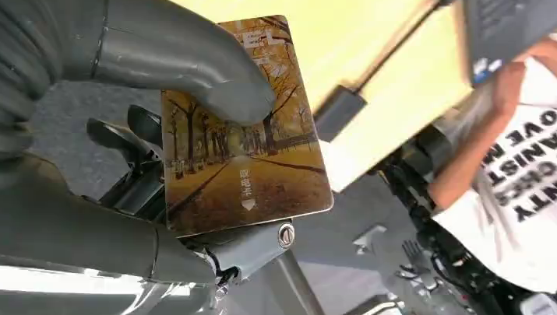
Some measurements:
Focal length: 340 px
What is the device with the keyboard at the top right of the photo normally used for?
It is normally used for computing tasks such as typing, browsing and running programs.
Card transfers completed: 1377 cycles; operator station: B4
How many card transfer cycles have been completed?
1377 cycles.
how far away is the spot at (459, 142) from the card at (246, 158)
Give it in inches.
approximately 34.9in
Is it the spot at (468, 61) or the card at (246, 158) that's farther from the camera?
the spot at (468, 61)
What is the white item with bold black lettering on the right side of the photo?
A person's shirt.
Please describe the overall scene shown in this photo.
A dark robotic gripper holds a card printed with an autumn scene of trees along a path. Behind it is a light yellow tabletop with a black cable and part of a laptop. On the right, a person in a white shirt with black lettering is partly visible, above a grey floor.
